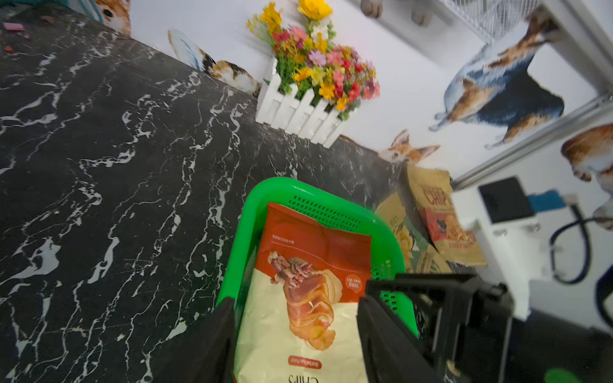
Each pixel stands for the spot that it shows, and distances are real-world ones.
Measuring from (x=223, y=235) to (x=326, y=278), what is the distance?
168 mm

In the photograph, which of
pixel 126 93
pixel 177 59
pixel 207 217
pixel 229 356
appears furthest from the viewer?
pixel 177 59

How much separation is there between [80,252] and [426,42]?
0.66m

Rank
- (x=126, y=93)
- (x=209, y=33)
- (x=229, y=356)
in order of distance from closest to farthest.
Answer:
(x=229, y=356) → (x=126, y=93) → (x=209, y=33)

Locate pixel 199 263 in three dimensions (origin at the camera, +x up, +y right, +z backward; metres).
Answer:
(-0.101, -0.141, -0.301)

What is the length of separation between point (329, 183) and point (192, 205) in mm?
294

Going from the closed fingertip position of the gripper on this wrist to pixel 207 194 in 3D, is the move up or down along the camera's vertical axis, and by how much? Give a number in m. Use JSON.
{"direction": "up", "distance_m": 0.039}

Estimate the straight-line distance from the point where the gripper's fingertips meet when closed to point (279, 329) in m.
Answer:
0.19

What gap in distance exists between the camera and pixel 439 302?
179mm

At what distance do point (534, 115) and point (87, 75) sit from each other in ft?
3.22

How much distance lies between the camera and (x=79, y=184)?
0.928ft

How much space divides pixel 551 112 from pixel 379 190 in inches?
18.21

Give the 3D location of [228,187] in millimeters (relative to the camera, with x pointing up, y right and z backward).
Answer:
(-1, -126, -380)

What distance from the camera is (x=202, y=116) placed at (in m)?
0.43

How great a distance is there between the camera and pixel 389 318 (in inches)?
3.07

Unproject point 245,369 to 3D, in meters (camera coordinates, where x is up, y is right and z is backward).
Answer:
(-0.175, -0.055, -0.220)

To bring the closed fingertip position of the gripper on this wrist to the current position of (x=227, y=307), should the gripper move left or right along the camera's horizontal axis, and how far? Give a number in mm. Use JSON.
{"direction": "left", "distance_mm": 31}

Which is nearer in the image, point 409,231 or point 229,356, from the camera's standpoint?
point 229,356

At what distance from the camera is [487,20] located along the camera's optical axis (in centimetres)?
30.4

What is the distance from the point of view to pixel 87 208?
274 mm

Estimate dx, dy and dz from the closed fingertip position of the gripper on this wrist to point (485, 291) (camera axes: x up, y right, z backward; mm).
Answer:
(-25, 144, -71)

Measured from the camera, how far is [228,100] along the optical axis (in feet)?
1.59

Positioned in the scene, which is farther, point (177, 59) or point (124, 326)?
point (177, 59)

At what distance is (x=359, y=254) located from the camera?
1.165ft

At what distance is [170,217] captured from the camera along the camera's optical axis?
12.36 inches

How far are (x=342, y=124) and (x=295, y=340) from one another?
1.327 feet

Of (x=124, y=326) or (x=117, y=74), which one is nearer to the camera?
(x=124, y=326)
